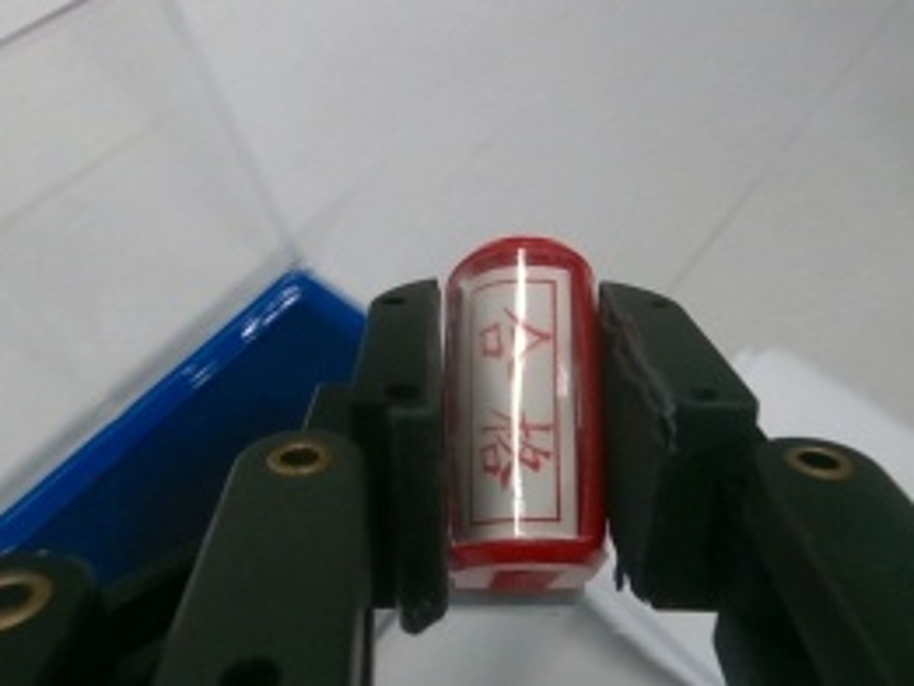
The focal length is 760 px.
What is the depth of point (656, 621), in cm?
18.8
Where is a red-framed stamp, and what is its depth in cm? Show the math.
Position in the image: (520, 421)
Edges: (518, 239), (528, 592)
Apparent size = √((528 - 518)² + (592 - 239)²) = 353 px
Real size ≈ 4.9 cm
Distance from the camera = focal length × real size / apparent size = 760 × 4.9 / 353 = 10.5 cm
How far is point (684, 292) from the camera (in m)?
0.247
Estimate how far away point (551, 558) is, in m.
0.096
